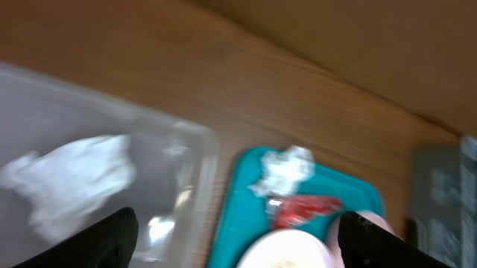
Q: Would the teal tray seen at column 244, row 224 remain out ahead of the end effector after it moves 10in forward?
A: No
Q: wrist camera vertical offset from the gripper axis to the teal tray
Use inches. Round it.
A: Down by 8in
